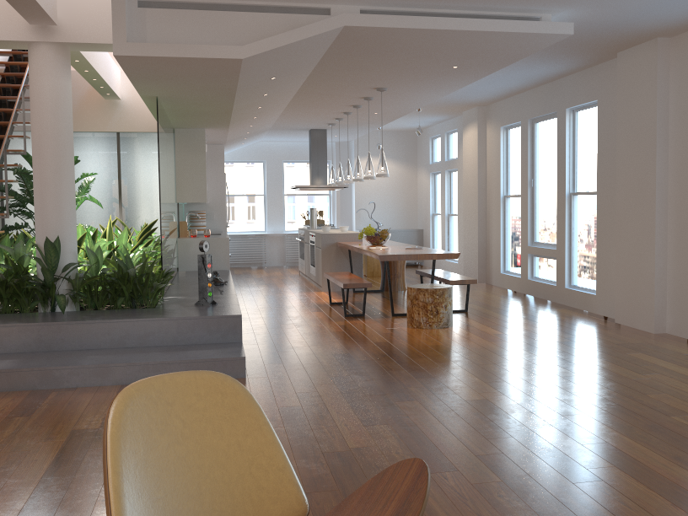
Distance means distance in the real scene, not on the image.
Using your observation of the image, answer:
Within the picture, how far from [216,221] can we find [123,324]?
6.90 m

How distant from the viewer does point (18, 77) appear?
9.20 metres

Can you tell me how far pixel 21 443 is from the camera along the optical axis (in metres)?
3.97

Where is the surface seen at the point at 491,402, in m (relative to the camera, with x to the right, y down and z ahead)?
(0.91, 0.89, 4.58)

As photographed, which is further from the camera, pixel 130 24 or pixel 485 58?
pixel 485 58

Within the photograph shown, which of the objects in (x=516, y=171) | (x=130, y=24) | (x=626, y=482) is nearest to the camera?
(x=626, y=482)

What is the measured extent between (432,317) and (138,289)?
2777 mm

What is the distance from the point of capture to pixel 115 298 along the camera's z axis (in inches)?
252

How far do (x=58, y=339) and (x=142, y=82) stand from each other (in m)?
2.20

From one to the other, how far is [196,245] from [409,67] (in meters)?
4.30

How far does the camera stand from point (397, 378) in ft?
17.3

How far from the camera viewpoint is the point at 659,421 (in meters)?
4.11

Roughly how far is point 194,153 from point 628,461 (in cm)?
770

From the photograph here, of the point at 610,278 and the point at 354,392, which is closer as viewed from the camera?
the point at 354,392

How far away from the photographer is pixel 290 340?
22.5 feet

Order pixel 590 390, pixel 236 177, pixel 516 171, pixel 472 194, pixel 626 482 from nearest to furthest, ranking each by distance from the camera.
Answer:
pixel 626 482 < pixel 590 390 < pixel 516 171 < pixel 472 194 < pixel 236 177

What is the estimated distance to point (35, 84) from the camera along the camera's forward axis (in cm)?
618

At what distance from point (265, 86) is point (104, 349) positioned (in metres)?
2.93

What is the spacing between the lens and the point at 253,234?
15103 mm

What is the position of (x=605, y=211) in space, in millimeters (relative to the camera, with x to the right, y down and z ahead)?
(2796, -499, 7887)

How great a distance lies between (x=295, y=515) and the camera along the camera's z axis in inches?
82.9

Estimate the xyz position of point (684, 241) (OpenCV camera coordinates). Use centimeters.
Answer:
(303, -15, 656)

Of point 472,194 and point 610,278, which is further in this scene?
point 472,194
